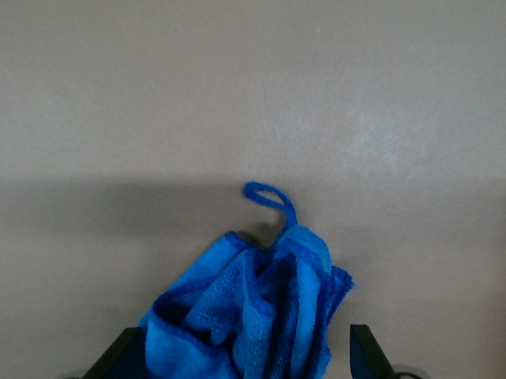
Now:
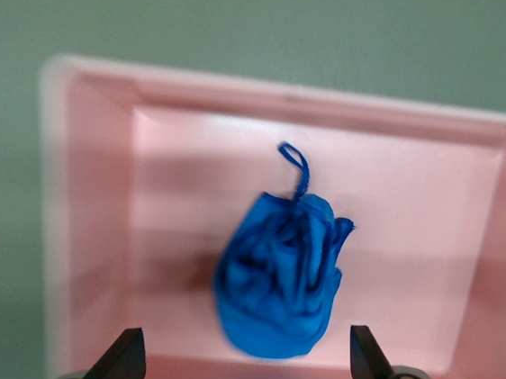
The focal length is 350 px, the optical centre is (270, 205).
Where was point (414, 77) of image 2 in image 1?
out of view
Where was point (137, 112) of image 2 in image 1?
out of view
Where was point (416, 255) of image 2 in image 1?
out of view
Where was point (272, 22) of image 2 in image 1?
out of view
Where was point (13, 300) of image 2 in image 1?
out of view
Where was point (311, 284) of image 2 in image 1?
moved
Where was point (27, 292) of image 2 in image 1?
out of view
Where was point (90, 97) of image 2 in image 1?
out of view
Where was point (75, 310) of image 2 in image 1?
out of view
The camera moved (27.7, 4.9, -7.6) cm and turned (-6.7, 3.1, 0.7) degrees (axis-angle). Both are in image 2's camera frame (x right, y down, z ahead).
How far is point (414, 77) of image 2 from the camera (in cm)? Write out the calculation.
In image 1: out of view, so can't triangulate
Estimated depth ≈ 26.8 cm
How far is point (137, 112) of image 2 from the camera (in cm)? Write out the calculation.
In image 1: out of view, so can't triangulate
Estimated depth ≈ 26.5 cm
